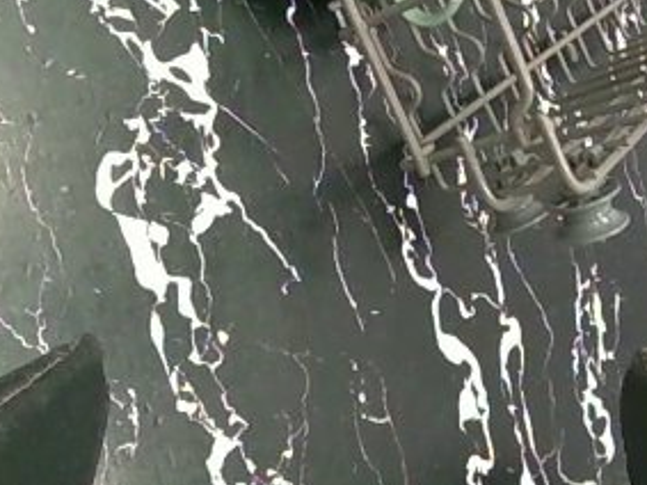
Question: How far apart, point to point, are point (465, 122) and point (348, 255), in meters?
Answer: 0.110 meters

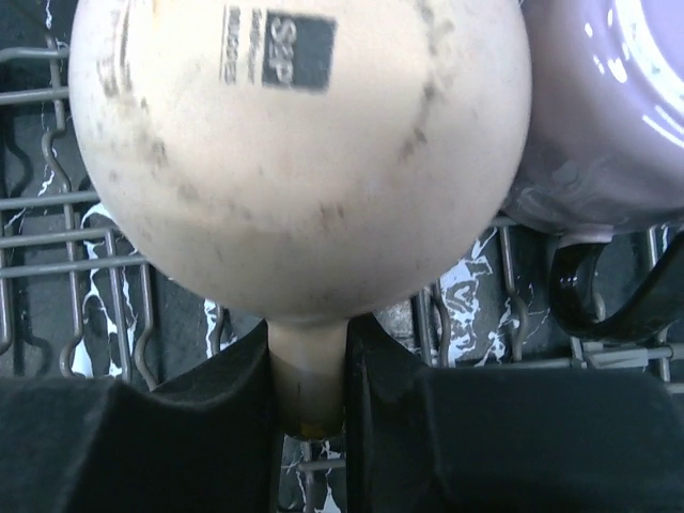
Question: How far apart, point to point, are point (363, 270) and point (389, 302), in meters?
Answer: 0.016 meters

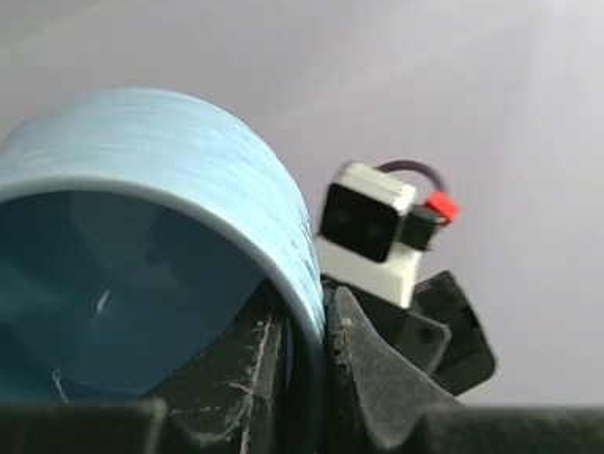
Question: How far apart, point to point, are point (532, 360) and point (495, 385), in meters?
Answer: 0.049 meters

